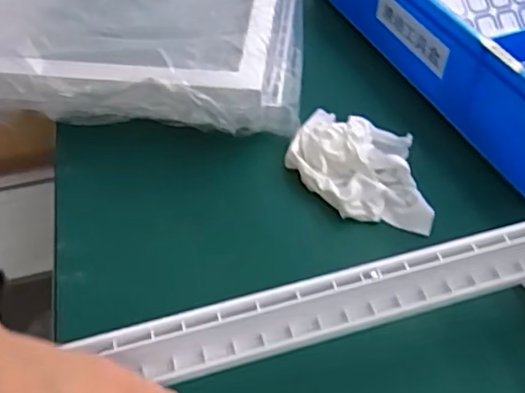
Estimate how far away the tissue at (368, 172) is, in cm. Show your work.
Edges: (284, 166), (423, 197)
Actual span ≈ 10.3 cm
Apparent span = √((423 − 284)² + (197 − 166)²) = 142 px
Focal length ≈ 590 px
Distance = focal length × actual span ÷ apparent span = 590 × 10.3 ÷ 142 = 42.8 cm
